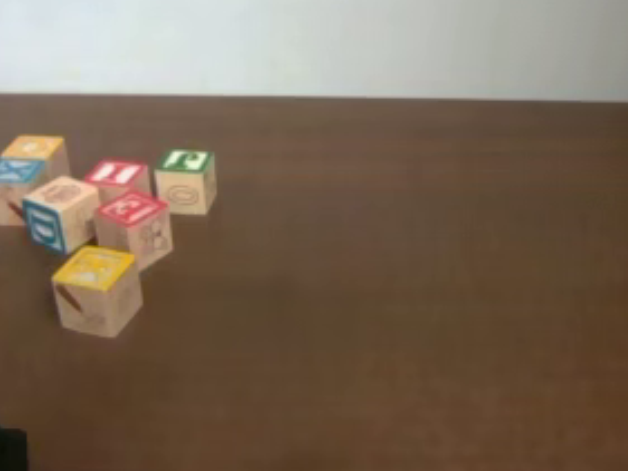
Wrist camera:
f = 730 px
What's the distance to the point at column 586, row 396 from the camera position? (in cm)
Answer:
33.4
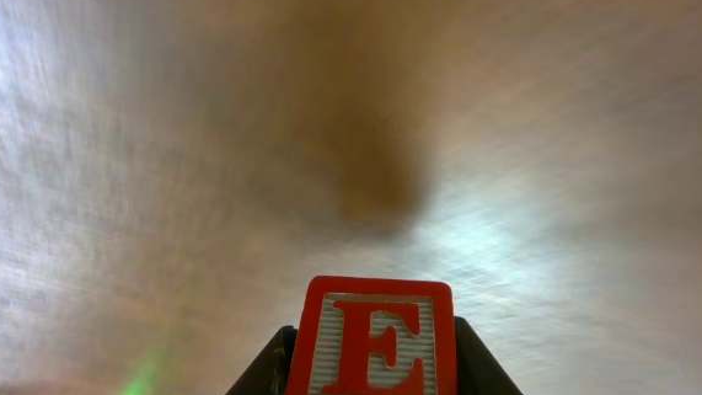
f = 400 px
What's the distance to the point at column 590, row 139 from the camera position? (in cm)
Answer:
9.3
